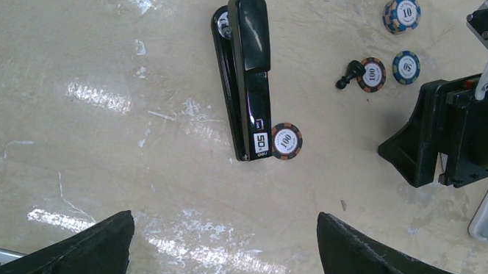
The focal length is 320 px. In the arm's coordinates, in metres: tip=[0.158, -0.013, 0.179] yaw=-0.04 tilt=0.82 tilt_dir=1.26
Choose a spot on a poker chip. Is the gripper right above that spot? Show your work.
Poker chip: pixel (286, 132)
Where the gripper would land: (184, 180)
Gap right in the picture ≈ 0.108 m
Gap up in the picture ≈ 0.049 m
Picture right, in the arm's axes = (cos(yaw), sin(yaw)) = (cos(-0.04), sin(-0.04)) = (0.999, -0.040)
Picture up, in the arm's axes = (-sin(yaw), cos(yaw)) = (0.040, 0.999)
Move = gap right × picture right + gap up × picture up = 0.108 × (0.999, -0.040) + 0.049 × (0.040, 0.999) = (0.110, 0.045) m
New position = tip + move = (0.158, -0.013) + (0.110, 0.045) = (0.268, 0.032) m
Distance to move = √(0.110² + 0.045²) = 0.119 m
Lined up (within 0.02 m)? 0.119 ≥ 0.02, so no
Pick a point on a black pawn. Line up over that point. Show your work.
Black pawn: pixel (355, 71)
Where the gripper would land: (184, 180)
Gap right in the picture ≈ 0.185 m
Gap up in the picture ≈ 0.118 m
Picture right, in the arm's axes = (cos(yaw), sin(yaw)) = (cos(-0.04), sin(-0.04)) = (0.999, -0.040)
Picture up, in the arm's axes = (-sin(yaw), cos(yaw)) = (0.040, 0.999)
Move = gap right × picture right + gap up × picture up = 0.185 × (0.999, -0.040) + 0.118 × (0.040, 0.999) = (0.190, 0.110) m
New position = tip + move = (0.158, -0.013) + (0.190, 0.110) = (0.348, 0.097) m
Distance to move = √(0.190² + 0.110²) = 0.220 m
Already lined up (within 0.02 m)? 0.220 ≥ 0.02, so no
